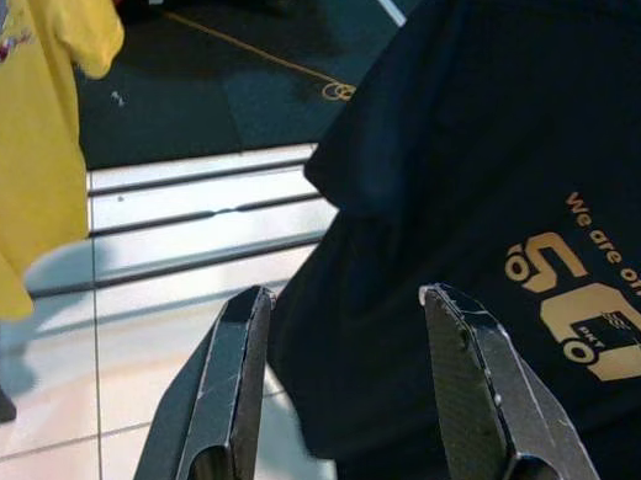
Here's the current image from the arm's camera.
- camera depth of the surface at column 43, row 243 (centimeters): 72.0
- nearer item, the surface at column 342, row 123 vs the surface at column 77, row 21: surface at column 342, row 123
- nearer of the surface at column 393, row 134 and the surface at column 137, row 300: surface at column 393, row 134
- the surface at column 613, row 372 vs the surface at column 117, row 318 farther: surface at column 117, row 318
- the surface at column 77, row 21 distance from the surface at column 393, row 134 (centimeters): 41.3
